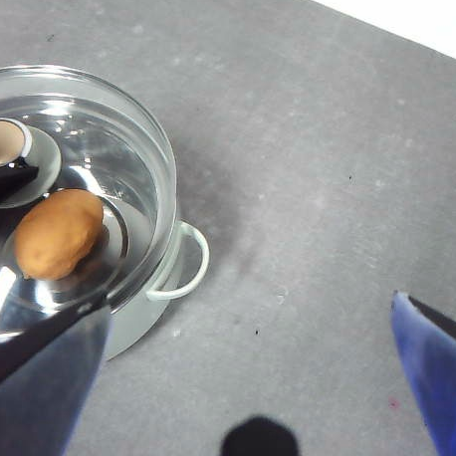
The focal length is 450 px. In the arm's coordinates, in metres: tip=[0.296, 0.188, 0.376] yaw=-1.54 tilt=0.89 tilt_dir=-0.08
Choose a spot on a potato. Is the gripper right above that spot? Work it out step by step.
Potato: at (59, 234)
Going straight down, the gripper lands at: (196, 419)
Offset right in the image ~ -0.136 m
Offset up in the image ~ 0.138 m
Image right, in the arm's axes = (cos(yaw), sin(yaw)) = (cos(-1.54), sin(-1.54)) = (0.031, -1.000)
Image up, in the arm's axes = (-sin(yaw), cos(yaw)) = (1.000, 0.031)
Move = offset right * image right + offset up * image up = -0.136 * (0.031, -1.000) + 0.138 * (1.000, 0.031) = (0.134, 0.140) m
Target = tip + move = (0.296, 0.188) + (0.134, 0.140) = (0.430, 0.328) m
Length of the move = sqrt(0.134**2 + 0.140**2) = 0.194 m
Lined up (within 0.02 m)? 0.194 >= 0.02, so no
